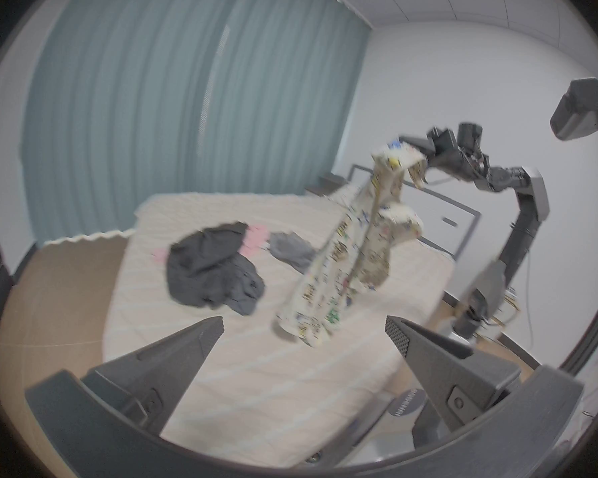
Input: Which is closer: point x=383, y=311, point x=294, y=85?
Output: Point x=383, y=311
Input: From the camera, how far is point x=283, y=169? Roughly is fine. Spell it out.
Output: Six feet
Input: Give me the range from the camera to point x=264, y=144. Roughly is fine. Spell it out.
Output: Five feet
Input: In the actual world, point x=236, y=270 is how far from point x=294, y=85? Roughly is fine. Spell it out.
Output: Six feet
